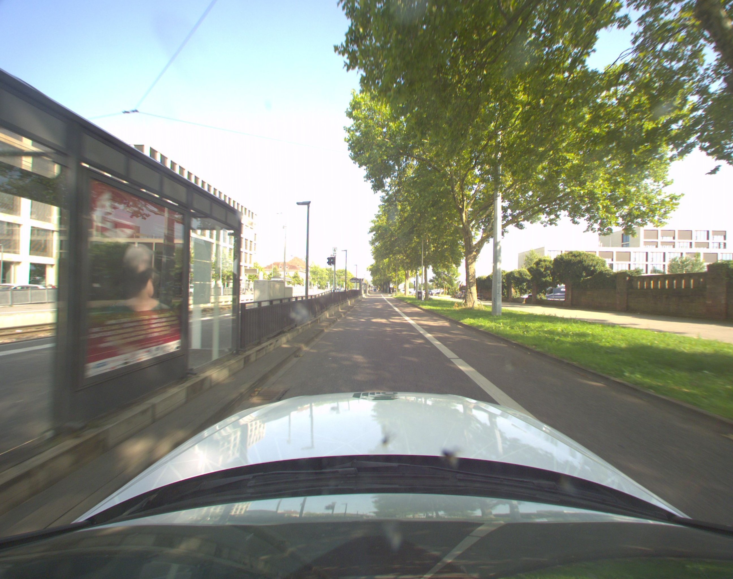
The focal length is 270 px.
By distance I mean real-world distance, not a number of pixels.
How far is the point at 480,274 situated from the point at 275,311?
127 feet

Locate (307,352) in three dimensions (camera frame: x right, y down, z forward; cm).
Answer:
(-155, 155, 662)

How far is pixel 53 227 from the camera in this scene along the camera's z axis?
3031 centimetres

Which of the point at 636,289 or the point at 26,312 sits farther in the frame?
the point at 636,289

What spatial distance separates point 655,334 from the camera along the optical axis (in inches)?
333

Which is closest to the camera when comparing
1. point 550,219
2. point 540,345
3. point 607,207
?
point 540,345

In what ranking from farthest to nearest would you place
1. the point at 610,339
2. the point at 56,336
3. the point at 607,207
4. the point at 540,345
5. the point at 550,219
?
the point at 550,219 → the point at 607,207 → the point at 56,336 → the point at 610,339 → the point at 540,345

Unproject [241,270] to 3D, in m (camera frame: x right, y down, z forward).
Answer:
(-2.39, -0.32, 5.03)

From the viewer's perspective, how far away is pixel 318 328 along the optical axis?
9.89m

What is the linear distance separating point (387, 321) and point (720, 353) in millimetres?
9739

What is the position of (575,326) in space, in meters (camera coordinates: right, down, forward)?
(7.35, 1.38, 9.91)

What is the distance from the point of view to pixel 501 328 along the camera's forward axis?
30.1ft

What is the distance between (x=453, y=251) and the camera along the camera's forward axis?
31.9 meters

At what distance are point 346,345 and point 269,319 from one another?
7.13 ft

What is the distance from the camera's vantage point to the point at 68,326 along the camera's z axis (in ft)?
35.2

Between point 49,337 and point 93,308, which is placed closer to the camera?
point 49,337

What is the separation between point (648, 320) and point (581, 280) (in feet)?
30.1

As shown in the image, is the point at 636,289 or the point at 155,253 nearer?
the point at 636,289

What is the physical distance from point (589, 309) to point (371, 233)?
23982 millimetres

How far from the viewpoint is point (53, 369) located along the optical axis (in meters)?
3.75

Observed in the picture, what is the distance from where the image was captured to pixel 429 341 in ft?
25.7

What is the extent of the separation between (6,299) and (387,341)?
18546 mm

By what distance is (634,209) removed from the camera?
16.6 m
